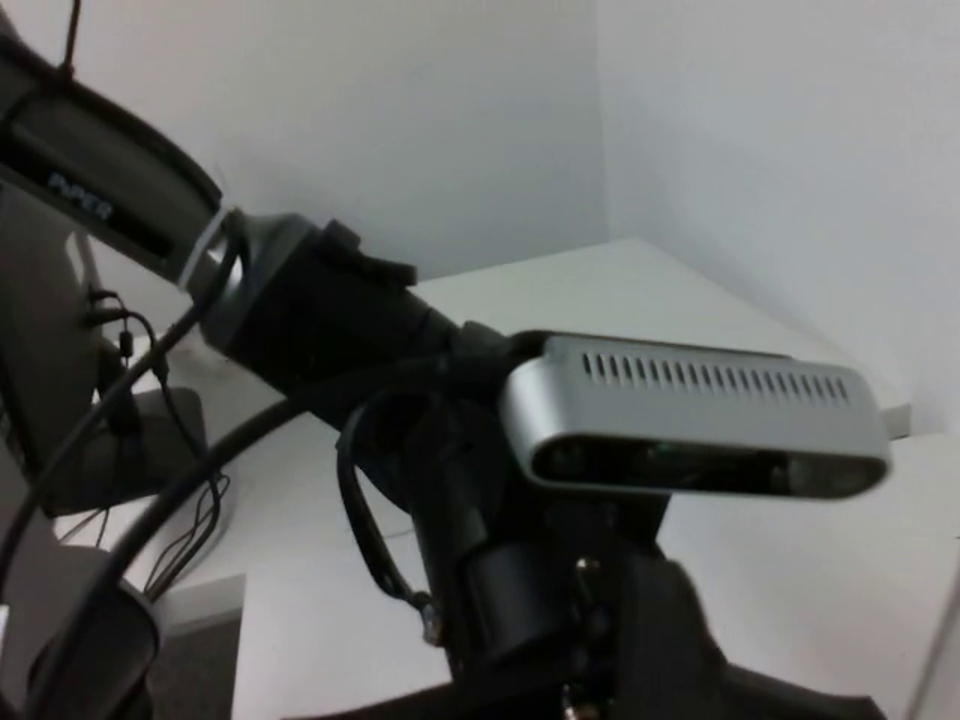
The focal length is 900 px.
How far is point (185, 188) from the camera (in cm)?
31.4
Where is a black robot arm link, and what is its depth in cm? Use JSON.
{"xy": [92, 173], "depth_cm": 30.4}
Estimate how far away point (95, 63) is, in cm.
107.9
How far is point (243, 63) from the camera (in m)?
1.09
